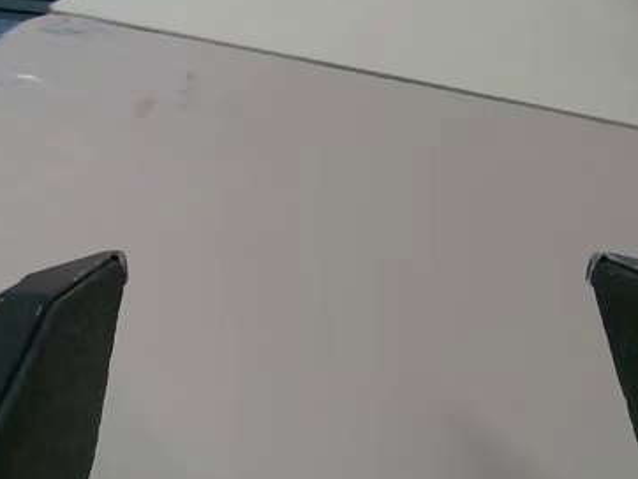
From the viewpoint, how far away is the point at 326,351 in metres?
0.17

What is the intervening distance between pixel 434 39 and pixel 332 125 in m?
0.11

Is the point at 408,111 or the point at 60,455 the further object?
the point at 408,111

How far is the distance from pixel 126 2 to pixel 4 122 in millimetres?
130

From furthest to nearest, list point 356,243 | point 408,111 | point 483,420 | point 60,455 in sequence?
point 408,111
point 356,243
point 483,420
point 60,455

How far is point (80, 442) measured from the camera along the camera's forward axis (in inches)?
3.19

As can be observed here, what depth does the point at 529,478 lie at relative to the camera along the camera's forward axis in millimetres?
139

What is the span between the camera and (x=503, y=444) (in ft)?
0.48

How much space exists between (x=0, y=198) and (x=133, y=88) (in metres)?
0.08

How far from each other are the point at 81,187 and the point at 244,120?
6.9cm

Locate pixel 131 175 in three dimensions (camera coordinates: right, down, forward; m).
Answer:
(-0.060, -0.021, 0.223)

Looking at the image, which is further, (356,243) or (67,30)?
(67,30)

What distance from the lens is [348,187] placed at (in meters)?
0.23

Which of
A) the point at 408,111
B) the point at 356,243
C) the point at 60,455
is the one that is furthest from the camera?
the point at 408,111

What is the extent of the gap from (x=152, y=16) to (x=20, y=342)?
0.29m

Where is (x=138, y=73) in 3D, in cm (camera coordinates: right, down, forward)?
(-7.4, -6.8, 28.2)

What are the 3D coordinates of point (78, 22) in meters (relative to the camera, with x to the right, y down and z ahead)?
(-0.111, -0.101, 0.317)

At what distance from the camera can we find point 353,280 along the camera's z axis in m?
0.19

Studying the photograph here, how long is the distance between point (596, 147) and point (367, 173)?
0.10m

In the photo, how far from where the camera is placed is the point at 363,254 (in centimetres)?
20.0

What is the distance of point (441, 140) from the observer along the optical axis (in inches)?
10.27

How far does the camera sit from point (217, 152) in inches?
9.40
